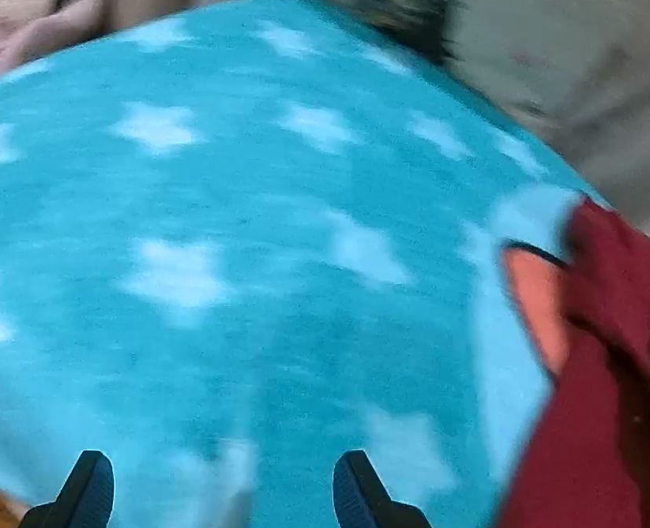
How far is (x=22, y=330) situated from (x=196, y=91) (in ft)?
0.68

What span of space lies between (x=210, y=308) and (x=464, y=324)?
14.6 centimetres

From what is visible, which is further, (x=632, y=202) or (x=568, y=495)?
(x=632, y=202)

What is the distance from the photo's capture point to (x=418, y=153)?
0.36 meters

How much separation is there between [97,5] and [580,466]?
0.87 meters

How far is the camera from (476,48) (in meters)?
0.42

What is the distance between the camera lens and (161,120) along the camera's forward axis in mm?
285

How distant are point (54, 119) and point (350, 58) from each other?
0.27m

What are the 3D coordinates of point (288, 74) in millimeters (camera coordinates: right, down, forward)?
(-23, -150, 362)

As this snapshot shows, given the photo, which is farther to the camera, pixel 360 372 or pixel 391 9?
pixel 391 9

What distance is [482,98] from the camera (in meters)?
0.48

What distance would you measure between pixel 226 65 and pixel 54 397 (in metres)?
0.27

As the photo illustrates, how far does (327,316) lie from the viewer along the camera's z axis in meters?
0.24

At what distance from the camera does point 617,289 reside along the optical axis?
1.072ft

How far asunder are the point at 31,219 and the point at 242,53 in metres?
0.22

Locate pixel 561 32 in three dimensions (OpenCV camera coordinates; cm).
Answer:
(22.0, -21.0, 36.4)

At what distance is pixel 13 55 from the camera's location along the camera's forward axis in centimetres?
53.7

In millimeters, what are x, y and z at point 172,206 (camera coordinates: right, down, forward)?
(-79, -32, 247)

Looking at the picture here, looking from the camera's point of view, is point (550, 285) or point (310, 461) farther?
point (550, 285)

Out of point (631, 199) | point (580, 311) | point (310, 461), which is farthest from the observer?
point (631, 199)

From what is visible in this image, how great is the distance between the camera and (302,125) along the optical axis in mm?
327

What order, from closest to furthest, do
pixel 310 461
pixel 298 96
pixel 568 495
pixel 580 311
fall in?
1. pixel 310 461
2. pixel 568 495
3. pixel 580 311
4. pixel 298 96

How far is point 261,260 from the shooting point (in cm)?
24.5
